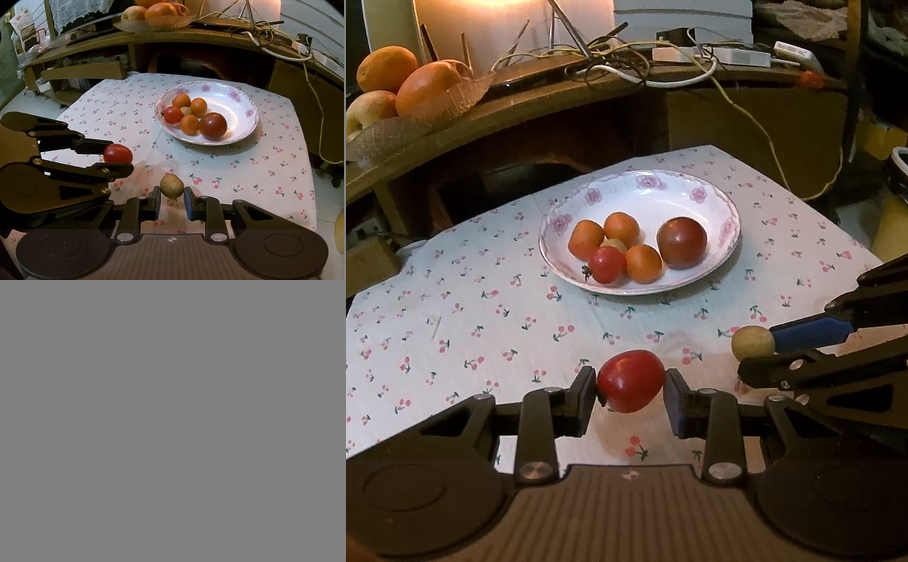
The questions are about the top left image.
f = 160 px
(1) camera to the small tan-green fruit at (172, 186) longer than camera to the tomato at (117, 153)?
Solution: no
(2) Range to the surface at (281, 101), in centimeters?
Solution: 31.8 centimeters
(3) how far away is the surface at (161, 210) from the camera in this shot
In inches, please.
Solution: 7.4 inches
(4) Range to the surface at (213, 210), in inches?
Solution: 3.2 inches
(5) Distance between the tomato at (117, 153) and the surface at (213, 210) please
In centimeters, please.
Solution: 12.5 centimeters
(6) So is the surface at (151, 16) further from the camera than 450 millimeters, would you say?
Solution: no
